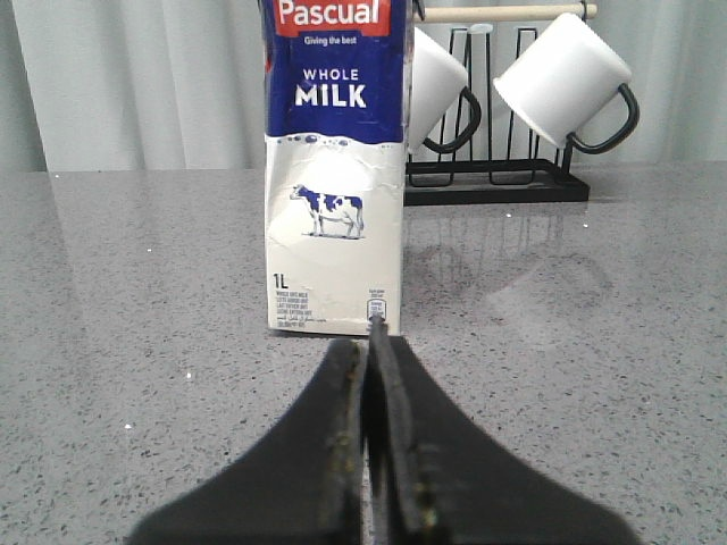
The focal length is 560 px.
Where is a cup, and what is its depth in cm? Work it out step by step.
Position in the image: (569, 74)
Endpoints: (529, 47), (622, 139)
Apparent size = √((622 − 529)² + (139 − 47)²) = 131 px
Actual size ≈ 11.6 cm
Distance = focal length × actual size ÷ apparent size = 560 × 11.6 ÷ 131 = 49.6 cm
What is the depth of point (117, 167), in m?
0.716
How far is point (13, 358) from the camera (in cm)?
30.4
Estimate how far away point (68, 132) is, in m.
0.703
